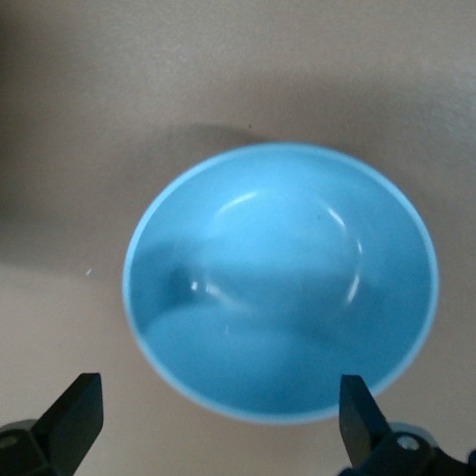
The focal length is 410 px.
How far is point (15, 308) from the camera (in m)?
0.231
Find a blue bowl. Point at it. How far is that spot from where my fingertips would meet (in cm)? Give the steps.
Where the fingertips would meet: pixel (220, 398), depth ≈ 16.4 cm
Blue bowl: pixel (279, 282), depth ≈ 21.2 cm
Forward = object depth − fingertip depth = 21.2 − 16.4 = 4.8 cm
Right of the fingertips ≈ 2.8 cm
Down from the fingertips ≈ -4.3 cm
Straight-line distance = √(forward² + right² + down²) = √(4.8² + 2.8² + (-4.3)²) = 7.0 cm
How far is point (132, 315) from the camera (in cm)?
18.3
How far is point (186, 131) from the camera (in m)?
0.193
